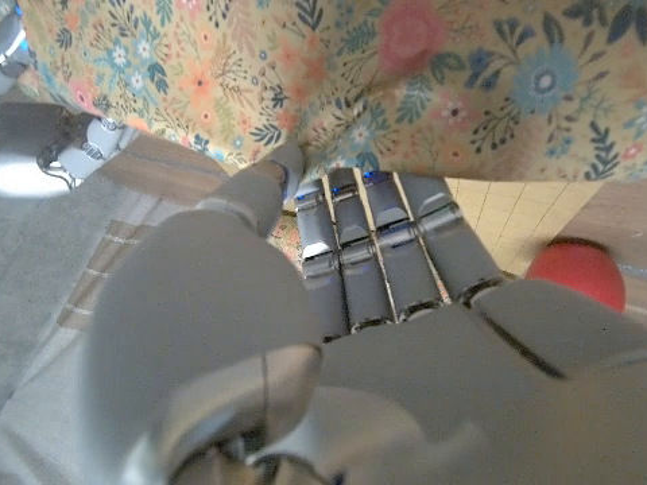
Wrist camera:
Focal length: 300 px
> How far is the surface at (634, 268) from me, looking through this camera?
Maybe 10.3 in.
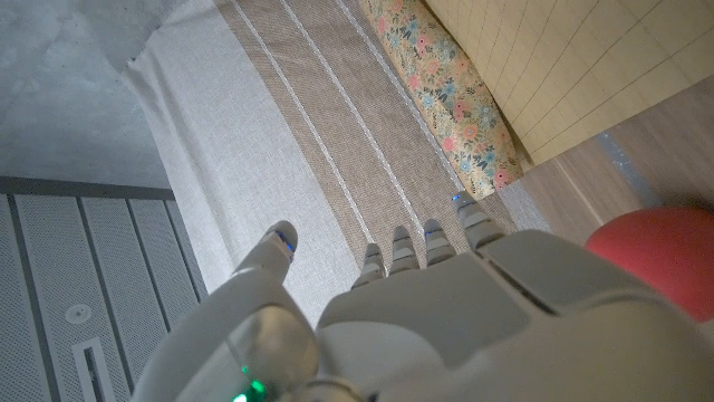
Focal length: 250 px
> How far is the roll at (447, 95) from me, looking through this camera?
Maybe 15.9 in.
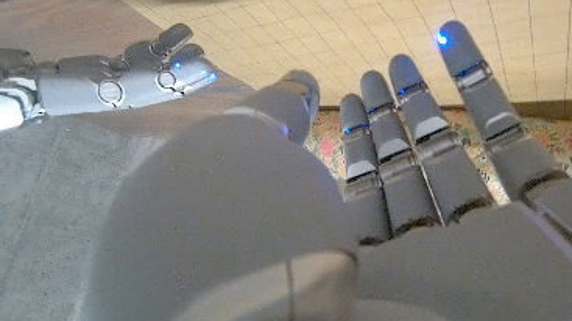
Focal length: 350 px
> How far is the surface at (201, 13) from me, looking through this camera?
Maybe 14.0 in.
